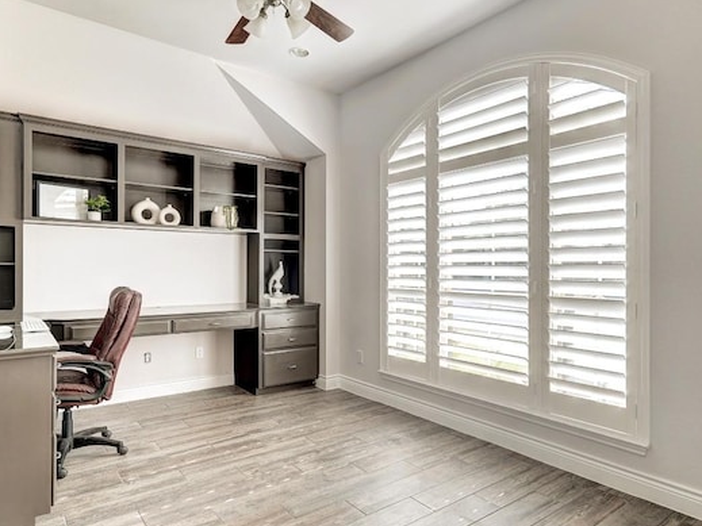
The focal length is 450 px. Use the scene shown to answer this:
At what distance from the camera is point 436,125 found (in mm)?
3746

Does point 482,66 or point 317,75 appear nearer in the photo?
point 482,66

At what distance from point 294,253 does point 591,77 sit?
332 centimetres

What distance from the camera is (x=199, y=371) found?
4618 millimetres

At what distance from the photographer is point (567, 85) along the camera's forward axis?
288 cm

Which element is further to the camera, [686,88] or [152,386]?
[152,386]

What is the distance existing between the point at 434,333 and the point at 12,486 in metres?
2.85

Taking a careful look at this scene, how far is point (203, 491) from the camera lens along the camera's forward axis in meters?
2.56

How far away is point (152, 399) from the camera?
425 centimetres

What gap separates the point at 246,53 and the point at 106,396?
3.03 metres

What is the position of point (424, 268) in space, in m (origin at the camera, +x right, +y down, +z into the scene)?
(0.62, 0.05, 3.85)

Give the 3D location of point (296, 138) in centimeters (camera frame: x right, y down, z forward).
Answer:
(-57, -130, 470)

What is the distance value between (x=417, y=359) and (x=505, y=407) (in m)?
0.90

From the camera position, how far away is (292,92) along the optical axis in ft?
15.1

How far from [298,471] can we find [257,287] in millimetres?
2218

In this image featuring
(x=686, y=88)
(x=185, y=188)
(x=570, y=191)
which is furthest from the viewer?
(x=185, y=188)

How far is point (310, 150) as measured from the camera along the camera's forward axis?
480cm

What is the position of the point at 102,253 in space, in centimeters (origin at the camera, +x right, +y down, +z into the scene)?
(-227, -9, 406)

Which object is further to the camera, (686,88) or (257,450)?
(257,450)

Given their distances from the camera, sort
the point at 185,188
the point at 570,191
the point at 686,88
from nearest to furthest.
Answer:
1. the point at 686,88
2. the point at 570,191
3. the point at 185,188

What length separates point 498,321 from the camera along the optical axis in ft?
10.6

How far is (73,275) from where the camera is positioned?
3921mm

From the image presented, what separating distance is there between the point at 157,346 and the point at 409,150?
9.90 ft
